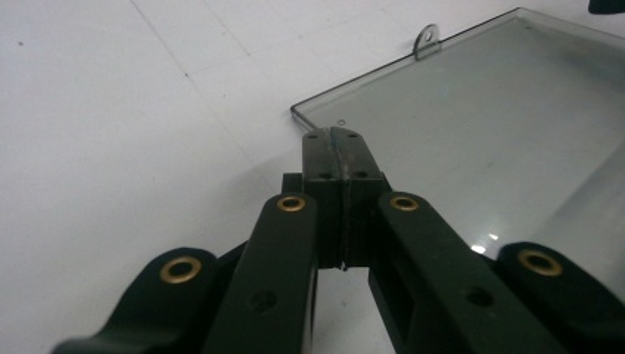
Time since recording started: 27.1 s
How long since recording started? It has been 27.1 s since recording started.
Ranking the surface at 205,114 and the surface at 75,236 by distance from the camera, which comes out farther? The surface at 205,114.
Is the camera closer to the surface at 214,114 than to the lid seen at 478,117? Yes.
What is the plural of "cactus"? Cacti or cactuses
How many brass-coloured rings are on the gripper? Four
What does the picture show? A black robot gripper with brass-coloured rings is held over a white surface, where a clear flat panel with a small tab lies.
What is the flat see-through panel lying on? A white surface
